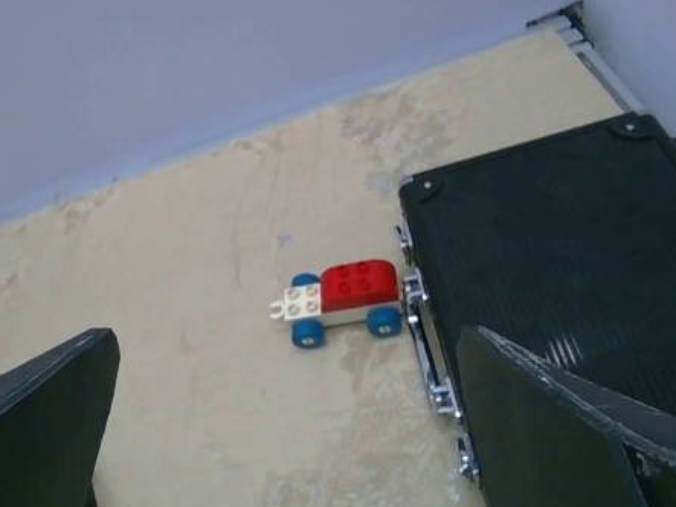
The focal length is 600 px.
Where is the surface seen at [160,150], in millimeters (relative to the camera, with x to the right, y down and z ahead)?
(-215, -125, 717)

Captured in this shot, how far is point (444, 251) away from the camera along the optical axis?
1.477ft

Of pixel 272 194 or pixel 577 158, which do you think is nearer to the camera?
pixel 577 158

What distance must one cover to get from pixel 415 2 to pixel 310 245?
0.966ft

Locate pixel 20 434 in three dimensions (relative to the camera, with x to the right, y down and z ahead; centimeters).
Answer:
(-5.2, 3.0, 9.3)

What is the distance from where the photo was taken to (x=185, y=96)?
680 mm

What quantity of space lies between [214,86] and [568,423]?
2.126ft

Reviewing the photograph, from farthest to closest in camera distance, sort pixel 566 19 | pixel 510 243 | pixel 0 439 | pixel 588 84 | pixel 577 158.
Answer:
1. pixel 566 19
2. pixel 588 84
3. pixel 577 158
4. pixel 510 243
5. pixel 0 439

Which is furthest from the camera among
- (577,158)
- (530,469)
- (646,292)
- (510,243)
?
(577,158)

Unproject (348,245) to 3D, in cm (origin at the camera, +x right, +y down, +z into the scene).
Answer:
(0.9, -0.7, 55.9)

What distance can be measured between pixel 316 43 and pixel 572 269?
393 millimetres

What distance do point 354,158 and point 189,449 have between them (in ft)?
1.083

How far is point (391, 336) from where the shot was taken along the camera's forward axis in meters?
0.489

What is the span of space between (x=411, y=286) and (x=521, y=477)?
0.355 metres

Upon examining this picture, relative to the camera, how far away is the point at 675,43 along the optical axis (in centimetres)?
54.7

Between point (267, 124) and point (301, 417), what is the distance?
369 mm

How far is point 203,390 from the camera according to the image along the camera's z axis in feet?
1.646

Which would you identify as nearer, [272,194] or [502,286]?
[502,286]

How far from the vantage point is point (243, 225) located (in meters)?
0.610

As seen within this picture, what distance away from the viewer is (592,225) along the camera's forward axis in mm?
434

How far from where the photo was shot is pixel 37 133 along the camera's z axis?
0.675 meters

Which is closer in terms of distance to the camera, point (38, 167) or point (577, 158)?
point (577, 158)

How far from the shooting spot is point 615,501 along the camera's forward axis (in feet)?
0.261
